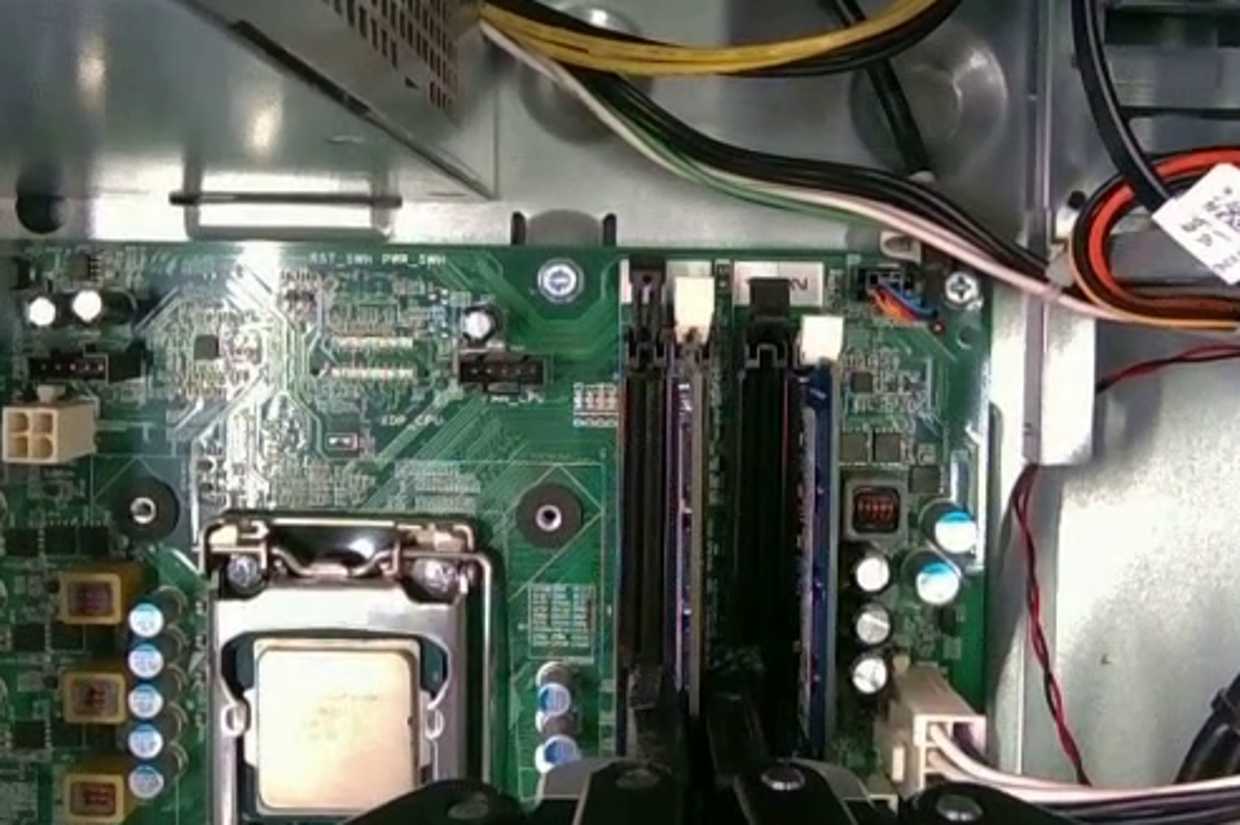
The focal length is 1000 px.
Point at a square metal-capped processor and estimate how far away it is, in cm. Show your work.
Location: (335, 740)
Edges: (252, 728), (418, 728)
Apparent span = 418 - 252 = 166 px
True span ≈ 3.0 cm
Distance from the camera = focal length · true span / apparent span = 1000 · 3.0 / 166 = 18.1 cm
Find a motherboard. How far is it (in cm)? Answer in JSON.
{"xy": [230, 544], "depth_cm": 18.0}
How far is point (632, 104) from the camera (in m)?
0.172
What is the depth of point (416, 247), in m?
0.183
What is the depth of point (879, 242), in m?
0.181
